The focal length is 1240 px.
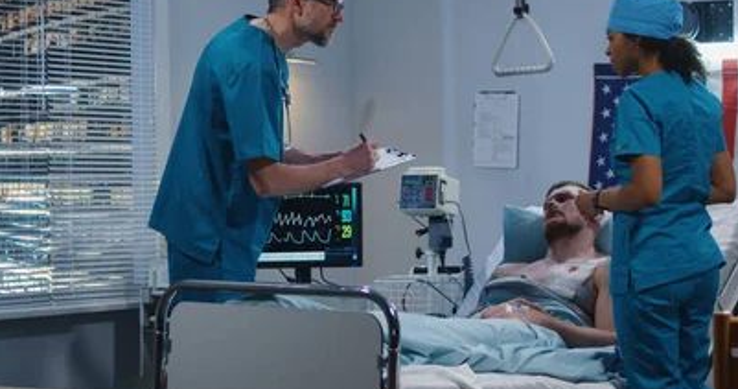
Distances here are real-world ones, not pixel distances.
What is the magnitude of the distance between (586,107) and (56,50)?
2.30 m

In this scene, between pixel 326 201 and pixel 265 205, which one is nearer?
pixel 265 205

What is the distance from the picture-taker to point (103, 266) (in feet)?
17.5

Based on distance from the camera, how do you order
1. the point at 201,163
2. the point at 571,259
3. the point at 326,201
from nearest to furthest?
1. the point at 201,163
2. the point at 571,259
3. the point at 326,201

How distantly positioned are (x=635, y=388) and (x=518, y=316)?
830 mm

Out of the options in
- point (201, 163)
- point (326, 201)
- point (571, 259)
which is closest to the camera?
point (201, 163)

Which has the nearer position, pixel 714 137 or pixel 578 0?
pixel 714 137

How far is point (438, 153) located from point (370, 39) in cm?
75

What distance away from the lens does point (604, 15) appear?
17.9 ft

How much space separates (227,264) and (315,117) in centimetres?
324

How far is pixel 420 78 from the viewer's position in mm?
6125

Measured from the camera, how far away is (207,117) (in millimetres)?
2985

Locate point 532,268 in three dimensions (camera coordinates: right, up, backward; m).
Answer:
(0.59, -0.27, -4.48)

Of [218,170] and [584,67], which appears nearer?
[218,170]

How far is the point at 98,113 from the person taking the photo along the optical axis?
534cm

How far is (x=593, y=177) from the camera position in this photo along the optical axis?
17.8 ft

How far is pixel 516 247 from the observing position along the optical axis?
4.67m

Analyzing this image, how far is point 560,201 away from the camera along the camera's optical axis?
14.7 ft

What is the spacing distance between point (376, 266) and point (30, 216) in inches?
73.3

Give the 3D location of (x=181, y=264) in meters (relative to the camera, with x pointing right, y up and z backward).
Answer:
(-0.46, -0.17, -3.04)

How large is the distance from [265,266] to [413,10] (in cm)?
169

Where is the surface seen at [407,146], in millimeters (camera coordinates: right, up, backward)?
(192, 238, -6178)

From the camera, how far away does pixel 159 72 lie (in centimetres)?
546
